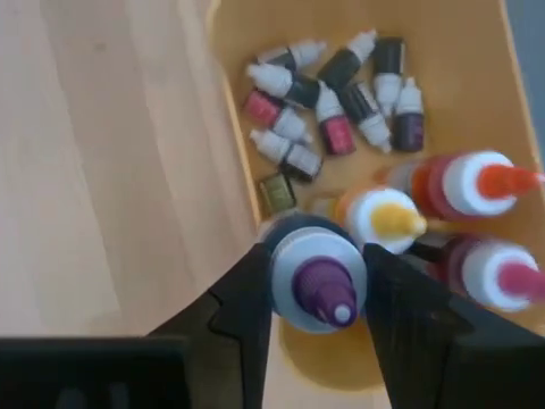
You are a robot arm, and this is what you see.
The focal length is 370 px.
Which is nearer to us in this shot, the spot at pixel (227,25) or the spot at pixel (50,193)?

spot at pixel (227,25)

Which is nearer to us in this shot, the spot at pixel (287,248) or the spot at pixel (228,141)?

spot at pixel (287,248)

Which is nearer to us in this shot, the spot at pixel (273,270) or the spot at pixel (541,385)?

spot at pixel (541,385)

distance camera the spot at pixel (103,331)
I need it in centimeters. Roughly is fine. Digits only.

23

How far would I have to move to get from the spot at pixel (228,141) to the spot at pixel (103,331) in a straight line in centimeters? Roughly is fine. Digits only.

14

